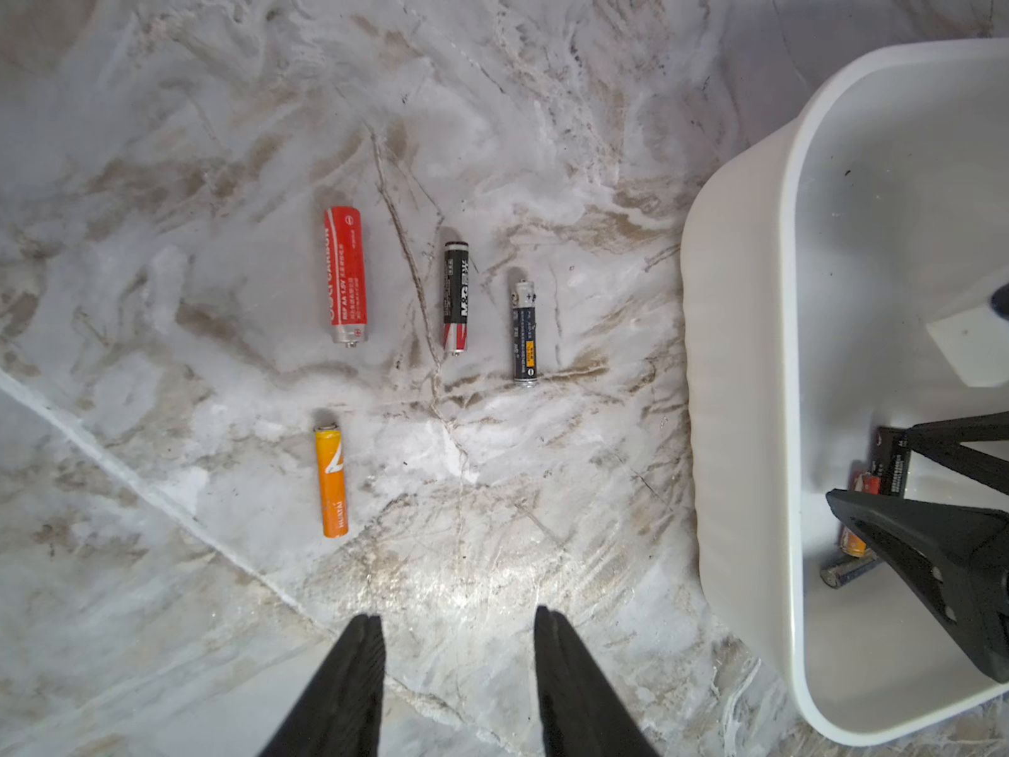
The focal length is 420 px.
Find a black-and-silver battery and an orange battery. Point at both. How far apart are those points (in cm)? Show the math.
Black-and-silver battery: pixel (525, 290), depth ≈ 18.0 cm
Orange battery: pixel (332, 479), depth ≈ 17.3 cm
Gap in the image plane ≈ 10.8 cm
Depth gap = 18.0 - 17.3 = 0.7 cm
Straight-line distance = √(gap in the image plane² + depth gap²) = √(10.8² + 0.7²) = 10.8 cm
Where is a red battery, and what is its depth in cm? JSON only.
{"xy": [344, 232], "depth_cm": 15.9}
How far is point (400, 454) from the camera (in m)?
0.186
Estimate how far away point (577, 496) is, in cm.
20.6
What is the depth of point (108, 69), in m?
0.149
